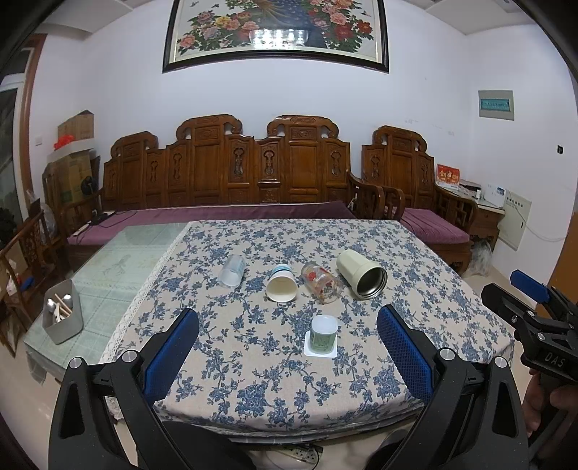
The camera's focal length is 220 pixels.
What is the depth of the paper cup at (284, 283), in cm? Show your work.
True size ≈ 6.4 cm
Edge pixels: (267, 283), (296, 283)
Size in pixels = 296 - 267 = 29 px
Distance from the camera = focal length · true size / size in pixels = 220 · 6.4 / 29 = 48.6 cm
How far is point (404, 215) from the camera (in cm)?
136.2
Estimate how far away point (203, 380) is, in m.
0.31
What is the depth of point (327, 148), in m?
1.51
